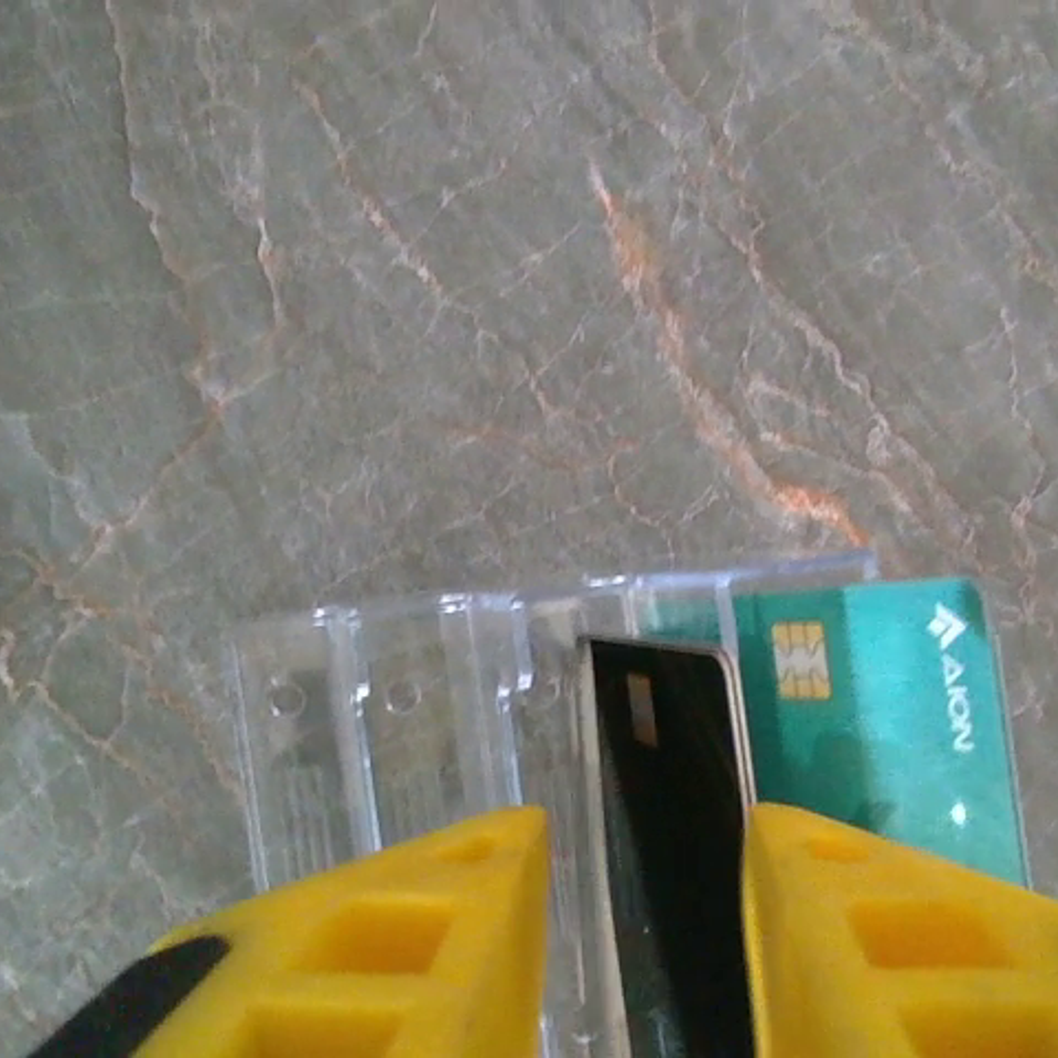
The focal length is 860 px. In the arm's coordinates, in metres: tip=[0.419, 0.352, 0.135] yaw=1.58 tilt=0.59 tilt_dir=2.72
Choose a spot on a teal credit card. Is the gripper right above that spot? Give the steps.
Teal credit card: at (871, 682)
Spot straight below the gripper: (519, 709)
Error right in the image ≈ 0.034 m
Error up in the image ≈ 0.016 m
Image right, in the arm's axes = (cos(yaw), sin(yaw)) = (cos(1.58), sin(1.58)) = (-0.009, 1.000)
Image up, in the arm's axes = (-sin(yaw), cos(yaw)) = (-1.000, -0.009)
Move = error right · image right + error up · image up = 0.034 · (-0.009, 1.000) + 0.016 · (-1.000, -0.009) = (-0.016, 0.034) m
Goal = tip + move = (0.419, 0.352) + (-0.016, 0.034) = (0.403, 0.386) m
Length of the move = √((-0.016)² + 0.034²) = 0.038 m
Lined up (within 0.02 m)? 0.038 ≥ 0.02, so no
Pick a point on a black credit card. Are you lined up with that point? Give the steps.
Black credit card: at (666, 721)
Spot straight below the gripper: (519, 709)
Error right in the image ≈ 0.012 m
Error up in the image ≈ 0.009 m
Image right, in the arm's axes = (cos(yaw), sin(yaw)) = (cos(1.58), sin(1.58)) = (-0.009, 1.000)
Image up, in the arm's axes = (-sin(yaw), cos(yaw)) = (-1.000, -0.009)
Move = error right · image right + error up · image up = 0.012 · (-0.009, 1.000) + 0.009 · (-1.000, -0.009) = (-0.009, 0.012) m
Goal = tip + move = (0.419, 0.352) + (-0.009, 0.012) = (0.410, 0.364) m
Length of the move = √((-0.009)² + 0.012²) = 0.015 m
Lined up (within 0.02 m)? 0.015 < 0.02, so yes
